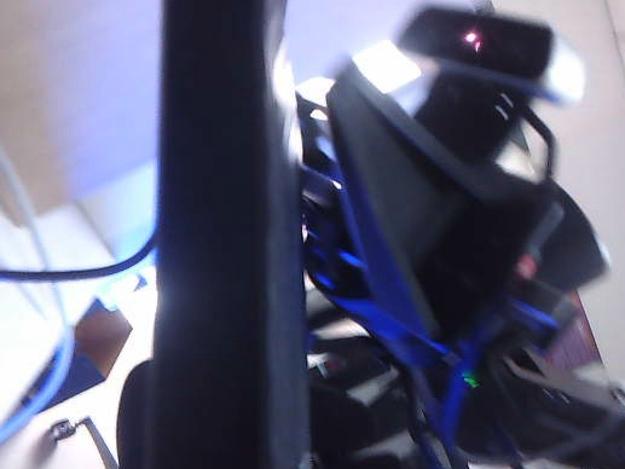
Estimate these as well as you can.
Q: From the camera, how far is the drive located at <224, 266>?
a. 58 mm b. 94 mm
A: a
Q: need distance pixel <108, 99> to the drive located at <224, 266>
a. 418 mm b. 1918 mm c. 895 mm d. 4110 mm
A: a
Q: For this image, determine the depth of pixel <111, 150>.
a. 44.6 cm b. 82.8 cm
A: a
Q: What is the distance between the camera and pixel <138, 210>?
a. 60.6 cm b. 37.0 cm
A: a
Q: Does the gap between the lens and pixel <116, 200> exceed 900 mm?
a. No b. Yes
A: a
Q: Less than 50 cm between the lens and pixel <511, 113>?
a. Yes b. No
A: a
